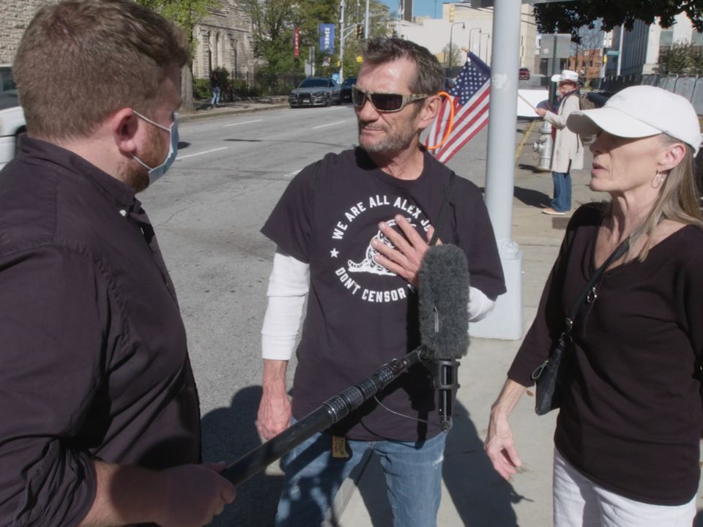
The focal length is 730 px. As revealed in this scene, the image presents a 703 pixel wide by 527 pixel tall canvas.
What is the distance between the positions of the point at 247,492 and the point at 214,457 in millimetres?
322

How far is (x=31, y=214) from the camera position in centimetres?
126

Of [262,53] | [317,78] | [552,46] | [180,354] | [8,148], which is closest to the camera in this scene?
[180,354]

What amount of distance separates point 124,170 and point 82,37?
0.29 metres

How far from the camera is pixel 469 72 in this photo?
738 centimetres

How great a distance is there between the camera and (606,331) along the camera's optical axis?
7.07 ft

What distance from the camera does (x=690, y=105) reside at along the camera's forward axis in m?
2.26

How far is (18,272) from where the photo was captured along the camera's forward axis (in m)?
1.18

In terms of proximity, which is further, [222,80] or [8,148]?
[222,80]

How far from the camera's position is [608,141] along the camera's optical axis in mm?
2211

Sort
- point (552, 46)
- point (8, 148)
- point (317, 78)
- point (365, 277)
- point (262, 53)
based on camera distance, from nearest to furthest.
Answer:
point (365, 277), point (8, 148), point (552, 46), point (317, 78), point (262, 53)

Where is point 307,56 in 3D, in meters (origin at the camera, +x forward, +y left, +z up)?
(48.32, 2.88, 13.63)

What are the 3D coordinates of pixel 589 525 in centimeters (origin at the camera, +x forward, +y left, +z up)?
(231, -74, -82)

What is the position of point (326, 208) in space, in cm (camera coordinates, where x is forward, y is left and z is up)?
(246, 8, 18)

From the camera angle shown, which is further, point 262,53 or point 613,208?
point 262,53

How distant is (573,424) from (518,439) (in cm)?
189

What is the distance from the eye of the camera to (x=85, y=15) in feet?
4.57

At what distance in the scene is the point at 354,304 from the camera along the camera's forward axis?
2.43m

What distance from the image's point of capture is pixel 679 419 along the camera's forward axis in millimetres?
2100

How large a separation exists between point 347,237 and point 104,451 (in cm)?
120

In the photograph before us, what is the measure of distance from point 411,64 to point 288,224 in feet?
2.27

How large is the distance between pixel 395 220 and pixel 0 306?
1449mm

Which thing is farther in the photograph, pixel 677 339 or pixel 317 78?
pixel 317 78
